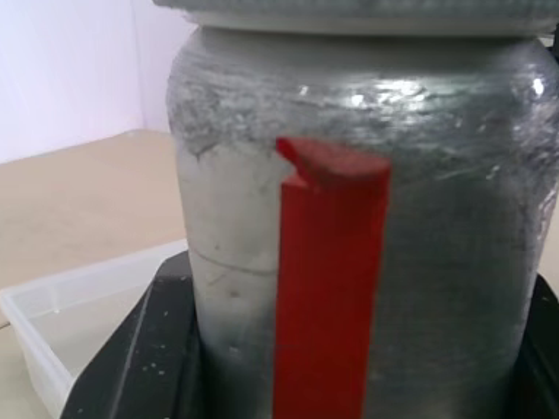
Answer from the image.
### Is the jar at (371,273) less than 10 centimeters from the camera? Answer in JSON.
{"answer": true}

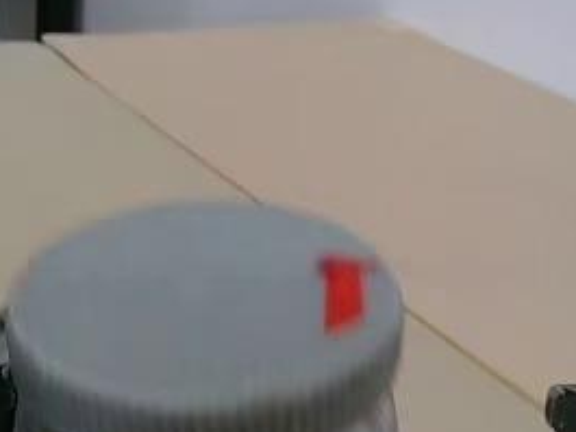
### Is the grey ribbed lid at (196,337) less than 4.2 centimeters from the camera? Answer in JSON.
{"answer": false}

